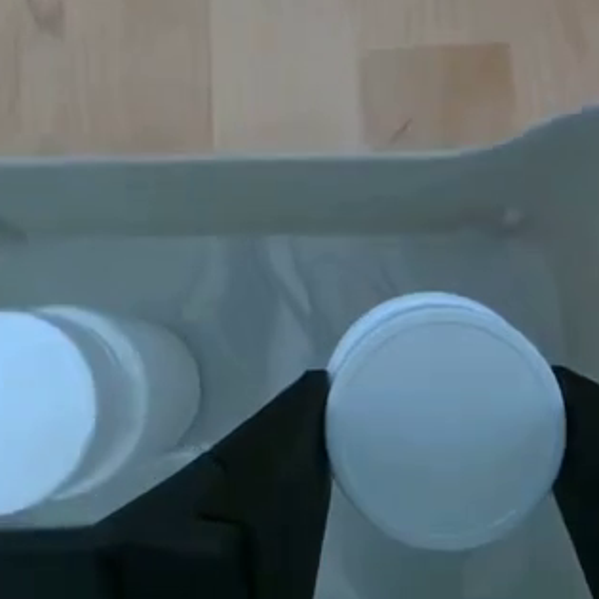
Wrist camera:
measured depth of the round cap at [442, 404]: 0.090 m
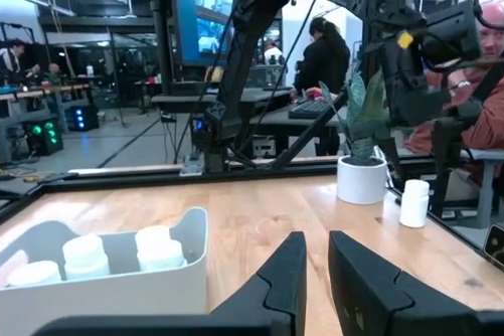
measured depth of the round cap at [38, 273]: 0.289 m
